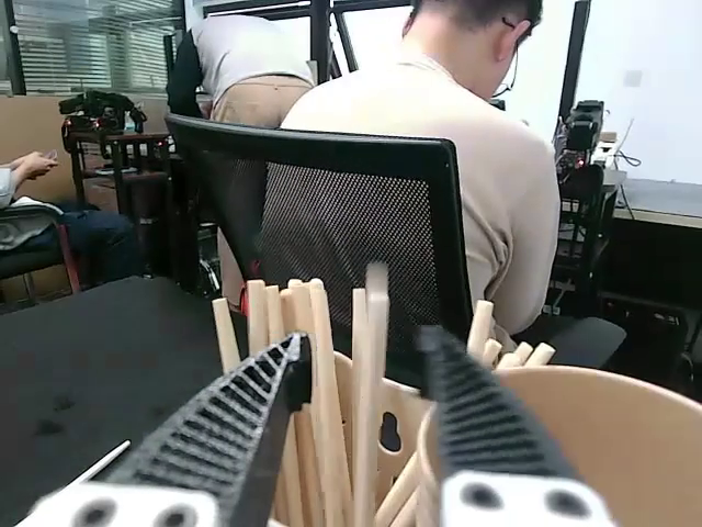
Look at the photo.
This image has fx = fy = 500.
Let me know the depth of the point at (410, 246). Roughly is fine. 54cm
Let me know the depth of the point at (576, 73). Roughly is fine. 158cm
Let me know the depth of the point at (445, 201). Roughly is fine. 50cm
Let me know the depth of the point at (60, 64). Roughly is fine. 296cm
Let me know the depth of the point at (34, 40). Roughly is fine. 283cm
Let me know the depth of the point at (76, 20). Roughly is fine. 296cm
